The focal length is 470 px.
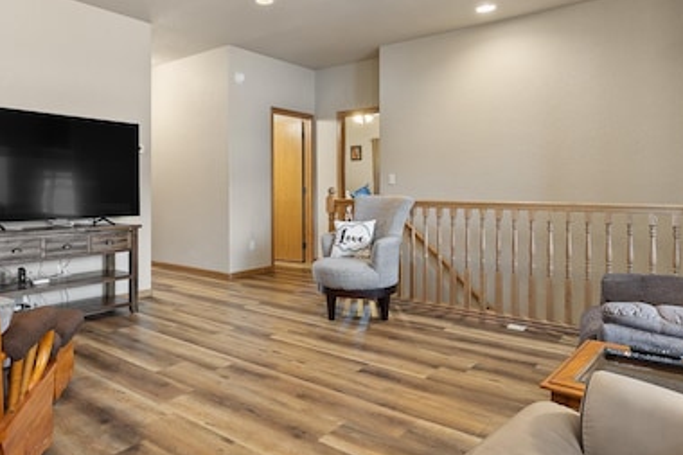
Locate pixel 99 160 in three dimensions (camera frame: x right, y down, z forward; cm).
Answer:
(-199, -55, 371)

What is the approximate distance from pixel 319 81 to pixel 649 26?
3.72 m

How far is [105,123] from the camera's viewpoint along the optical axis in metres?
3.70

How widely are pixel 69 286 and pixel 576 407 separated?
3410mm

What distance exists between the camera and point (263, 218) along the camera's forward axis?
5.80 meters

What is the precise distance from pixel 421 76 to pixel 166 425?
4.23m

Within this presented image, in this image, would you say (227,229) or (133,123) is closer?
(133,123)

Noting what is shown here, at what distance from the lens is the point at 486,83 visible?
4755mm

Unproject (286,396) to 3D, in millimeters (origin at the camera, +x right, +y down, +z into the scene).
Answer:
(-292, 858, 2472)

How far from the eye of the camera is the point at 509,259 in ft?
15.4

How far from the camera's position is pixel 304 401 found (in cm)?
242

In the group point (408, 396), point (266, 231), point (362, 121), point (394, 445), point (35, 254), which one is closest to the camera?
point (394, 445)

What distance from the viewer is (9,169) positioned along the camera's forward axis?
3.17 m

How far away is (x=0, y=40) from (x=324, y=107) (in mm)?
3848

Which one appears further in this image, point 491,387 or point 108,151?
point 108,151

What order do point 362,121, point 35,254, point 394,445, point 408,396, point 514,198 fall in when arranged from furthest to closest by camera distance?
1. point 362,121
2. point 514,198
3. point 35,254
4. point 408,396
5. point 394,445

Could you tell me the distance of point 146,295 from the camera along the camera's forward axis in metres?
4.43

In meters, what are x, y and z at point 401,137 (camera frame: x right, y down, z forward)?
(0.65, -1.01, 5.29)

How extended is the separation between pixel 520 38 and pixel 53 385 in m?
4.61

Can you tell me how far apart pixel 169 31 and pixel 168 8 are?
26.4 inches

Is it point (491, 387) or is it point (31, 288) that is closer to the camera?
point (491, 387)

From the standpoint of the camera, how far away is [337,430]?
7.04ft

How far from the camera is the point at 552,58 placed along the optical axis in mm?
4417
